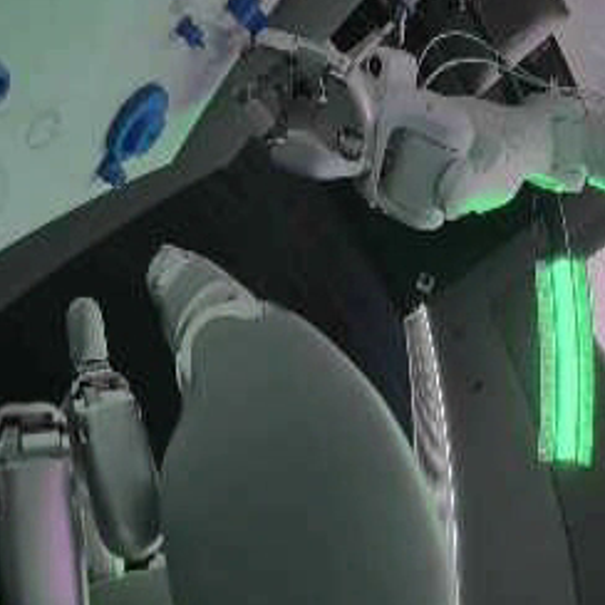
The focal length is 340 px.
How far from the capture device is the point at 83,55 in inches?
5.43

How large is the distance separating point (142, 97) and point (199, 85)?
0.11 meters

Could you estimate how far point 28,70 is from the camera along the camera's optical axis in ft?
0.35

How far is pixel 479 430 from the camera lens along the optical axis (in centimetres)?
169.3

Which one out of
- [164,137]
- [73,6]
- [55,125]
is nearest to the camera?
[73,6]

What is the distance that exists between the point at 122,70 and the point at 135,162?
0.446 feet

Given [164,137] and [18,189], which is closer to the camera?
[18,189]

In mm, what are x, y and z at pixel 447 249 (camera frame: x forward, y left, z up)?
(2583, -1132, 344)

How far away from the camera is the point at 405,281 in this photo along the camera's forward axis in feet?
8.80

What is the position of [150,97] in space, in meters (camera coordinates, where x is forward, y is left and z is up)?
(0.222, 0.104, 0.129)

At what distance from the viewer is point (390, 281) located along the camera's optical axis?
2.69m

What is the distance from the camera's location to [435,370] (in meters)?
2.14

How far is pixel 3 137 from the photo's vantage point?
118 millimetres

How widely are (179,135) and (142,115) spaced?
0.15 m

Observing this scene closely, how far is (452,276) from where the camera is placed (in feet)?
8.64

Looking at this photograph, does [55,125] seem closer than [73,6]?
No

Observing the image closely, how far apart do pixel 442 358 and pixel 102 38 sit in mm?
2337

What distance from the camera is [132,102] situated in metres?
0.21

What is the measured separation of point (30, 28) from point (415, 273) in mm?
2761

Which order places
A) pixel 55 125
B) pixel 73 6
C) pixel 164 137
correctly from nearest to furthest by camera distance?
pixel 73 6 < pixel 55 125 < pixel 164 137

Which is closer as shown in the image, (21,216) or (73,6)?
(73,6)

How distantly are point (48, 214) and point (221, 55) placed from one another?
20.7cm

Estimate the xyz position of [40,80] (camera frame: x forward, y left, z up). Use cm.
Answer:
(12.0, 11.8, 9.7)
